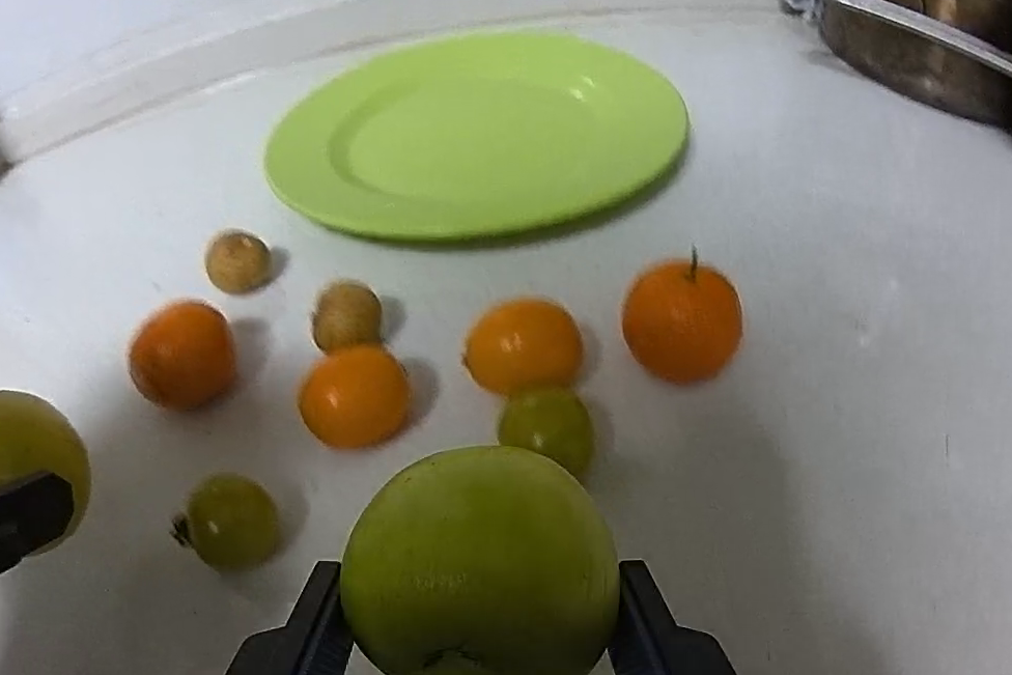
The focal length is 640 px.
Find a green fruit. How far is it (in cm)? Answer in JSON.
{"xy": [478, 586], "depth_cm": 9.1}
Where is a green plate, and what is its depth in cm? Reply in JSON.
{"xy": [501, 132], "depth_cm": 31.9}
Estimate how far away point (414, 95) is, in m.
0.357
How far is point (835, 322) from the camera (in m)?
0.221
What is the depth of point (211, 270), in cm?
25.7
